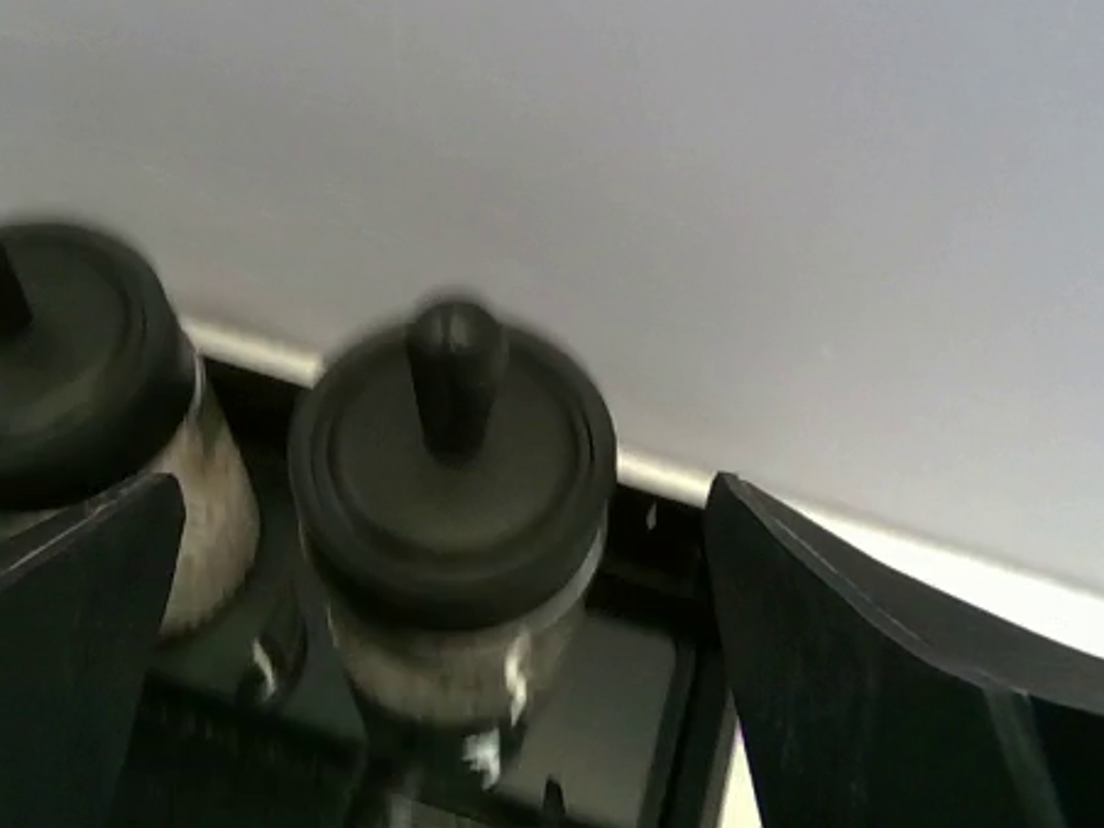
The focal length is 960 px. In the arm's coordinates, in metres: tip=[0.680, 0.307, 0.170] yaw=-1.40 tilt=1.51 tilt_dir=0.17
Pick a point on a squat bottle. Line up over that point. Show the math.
Squat bottle: pixel (456, 481)
Going straight down, the gripper lands at: (441, 582)
Offset right in the image ≈ 0.002 m
Offset up in the image ≈ 0.016 m
Image right, in the arm's axes = (cos(yaw), sin(yaw)) = (cos(-1.40), sin(-1.40)) = (0.170, -0.985)
Image up, in the arm's axes = (-sin(yaw), cos(yaw)) = (0.985, 0.170)
Move = offset right × image right + offset up × image up = 0.002 × (0.170, -0.985) + 0.016 × (0.985, 0.170) = (0.016, 0.001) m
New position = tip + move = (0.680, 0.307) + (0.016, 0.001) = (0.696, 0.308) m
Distance to move = √(0.016² + 0.001²) = 0.016 m
Lined up to begin with (within 0.02 m)? 0.016 < 0.02, so yes
